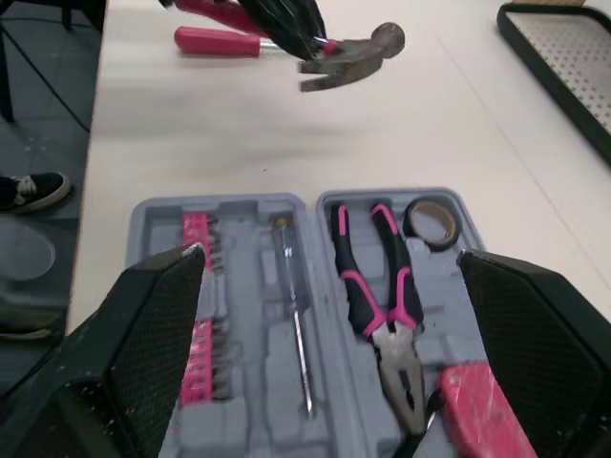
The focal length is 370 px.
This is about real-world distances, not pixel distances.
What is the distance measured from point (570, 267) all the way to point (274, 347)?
244mm

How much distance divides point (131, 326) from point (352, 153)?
0.290 metres

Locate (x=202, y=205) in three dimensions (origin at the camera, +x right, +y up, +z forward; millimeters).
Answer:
(-70, 17, 253)

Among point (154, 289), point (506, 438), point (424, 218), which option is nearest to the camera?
point (154, 289)

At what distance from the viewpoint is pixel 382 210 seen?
0.273 m

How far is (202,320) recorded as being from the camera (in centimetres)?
21.1

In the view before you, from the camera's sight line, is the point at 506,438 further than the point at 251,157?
No

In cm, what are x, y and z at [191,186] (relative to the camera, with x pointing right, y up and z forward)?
(-8.9, 3.3, 28.7)

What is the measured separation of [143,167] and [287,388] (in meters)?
0.200

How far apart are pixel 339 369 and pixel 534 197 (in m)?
0.247

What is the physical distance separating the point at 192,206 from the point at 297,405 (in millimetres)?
141

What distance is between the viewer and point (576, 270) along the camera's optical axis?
0.959 feet

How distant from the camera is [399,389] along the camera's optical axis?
0.678 feet

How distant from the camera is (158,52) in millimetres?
376

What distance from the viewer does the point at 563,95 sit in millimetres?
408

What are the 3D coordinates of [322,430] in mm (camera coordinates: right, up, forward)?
(8, -104, 194)

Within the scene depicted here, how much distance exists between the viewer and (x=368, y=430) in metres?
0.191

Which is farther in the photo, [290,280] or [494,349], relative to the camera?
[290,280]

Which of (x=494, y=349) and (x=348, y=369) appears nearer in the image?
(x=494, y=349)

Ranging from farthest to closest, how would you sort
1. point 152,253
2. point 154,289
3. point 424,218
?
point 424,218 > point 152,253 > point 154,289

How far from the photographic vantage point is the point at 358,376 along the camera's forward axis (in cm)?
20.6

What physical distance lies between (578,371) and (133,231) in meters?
0.235

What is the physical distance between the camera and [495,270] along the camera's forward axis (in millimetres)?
85
